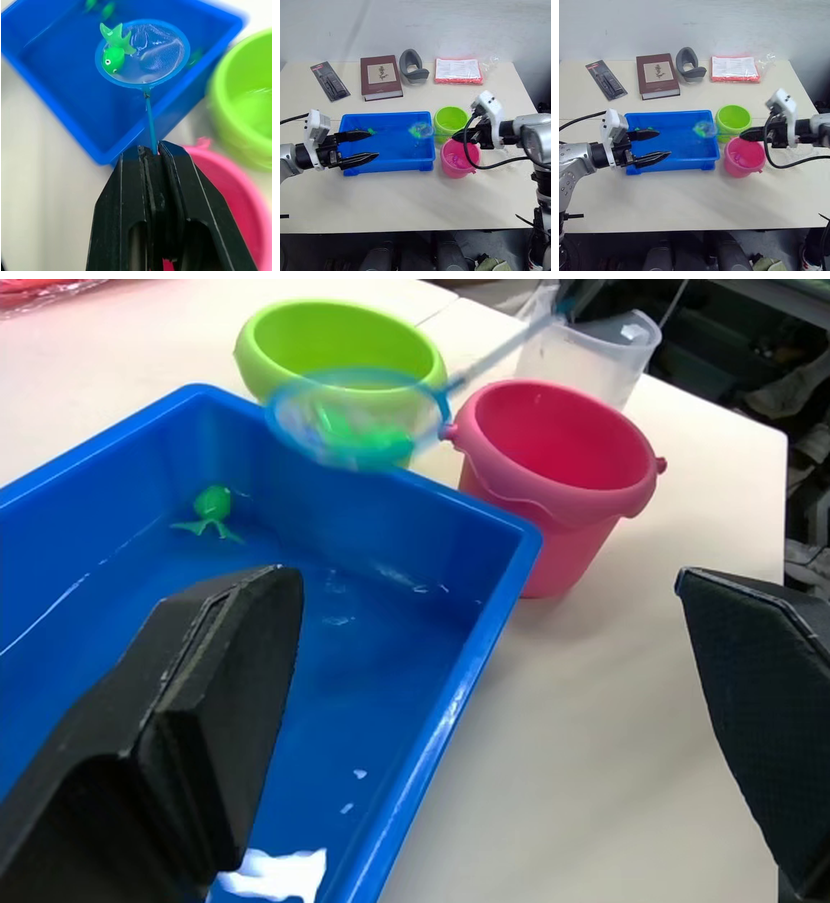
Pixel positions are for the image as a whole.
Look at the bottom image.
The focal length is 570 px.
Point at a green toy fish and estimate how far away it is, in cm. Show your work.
Pixel: (215, 508)
Edge pixels: (206, 529), (213, 484)
Apparent span = sqrt((213 - 206)^2 + (529 - 484)^2) = 46 px
Physical span: about 2.4 cm
Distance = focal length * physical span / apparent span = 570 * 2.4 / 46 = 29.7 cm
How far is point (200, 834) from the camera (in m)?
0.065
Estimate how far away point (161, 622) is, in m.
0.067
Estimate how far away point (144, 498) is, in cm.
27.2
